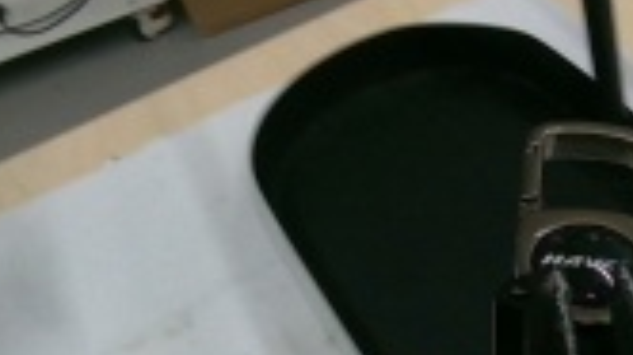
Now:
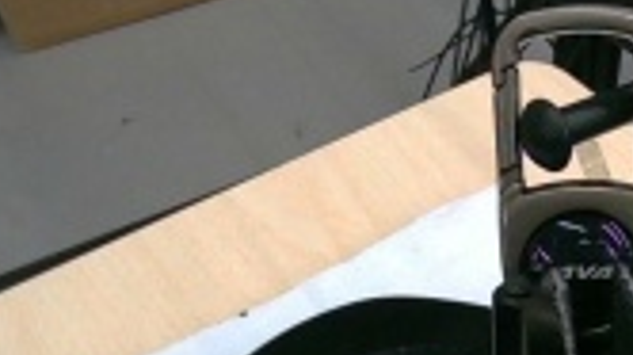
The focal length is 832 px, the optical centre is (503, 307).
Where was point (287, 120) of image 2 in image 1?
hidden
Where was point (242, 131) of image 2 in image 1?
hidden
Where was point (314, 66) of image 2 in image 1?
hidden
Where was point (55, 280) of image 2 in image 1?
[212, 71]
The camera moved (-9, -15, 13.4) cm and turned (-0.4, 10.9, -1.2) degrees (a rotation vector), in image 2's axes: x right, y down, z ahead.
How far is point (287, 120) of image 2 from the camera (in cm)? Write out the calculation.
Same point in image 1: hidden, so can't triangulate
Estimated depth ≈ 140.9 cm
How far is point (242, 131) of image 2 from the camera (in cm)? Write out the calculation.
Same point in image 1: hidden, so can't triangulate
Estimated depth ≈ 138.9 cm
